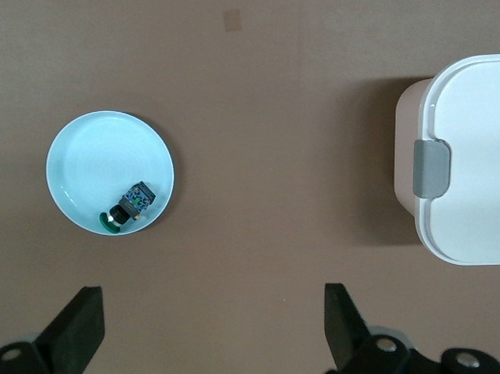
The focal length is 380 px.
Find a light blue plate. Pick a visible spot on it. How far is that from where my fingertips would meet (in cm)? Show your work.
Where the fingertips would meet: pixel (216, 292), depth ≈ 16.4 cm
Light blue plate: pixel (102, 161), depth ≈ 55.4 cm
Ahead = object depth - fingertip depth = 55.4 - 16.4 = 39.0 cm
Right of the fingertips ≈ -19.4 cm
Down from the fingertips ≈ -4.6 cm
Total distance = sqrt(ahead^2 + right^2 + down^2) = sqrt(39.0^2 + (-19.4)^2 + (-4.6)^2) = 43.8 cm
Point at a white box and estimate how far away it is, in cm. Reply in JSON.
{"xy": [488, 205], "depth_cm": 40.2}
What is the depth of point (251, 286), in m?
0.589
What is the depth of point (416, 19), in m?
0.524
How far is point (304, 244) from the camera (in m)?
0.577
